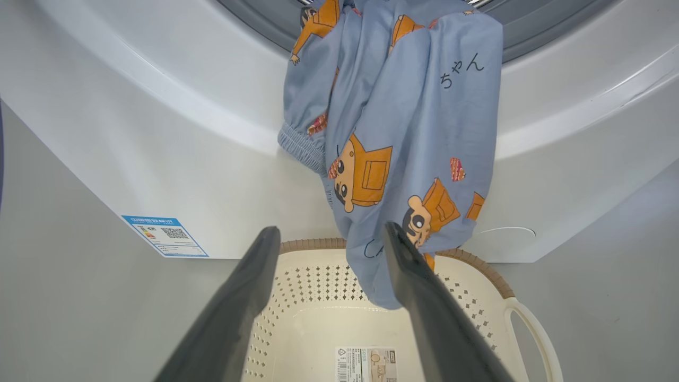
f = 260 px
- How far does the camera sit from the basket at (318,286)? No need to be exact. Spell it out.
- thirty-five centimetres
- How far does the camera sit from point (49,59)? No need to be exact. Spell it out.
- fifteen centimetres
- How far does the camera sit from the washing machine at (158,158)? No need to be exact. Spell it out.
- twenty-two centimetres
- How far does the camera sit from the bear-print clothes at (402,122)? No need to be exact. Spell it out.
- sixteen centimetres
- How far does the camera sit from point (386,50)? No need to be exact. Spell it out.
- sixteen centimetres
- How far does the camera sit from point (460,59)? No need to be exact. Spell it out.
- seventeen centimetres
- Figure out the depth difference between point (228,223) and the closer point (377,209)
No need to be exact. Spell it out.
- thirteen centimetres
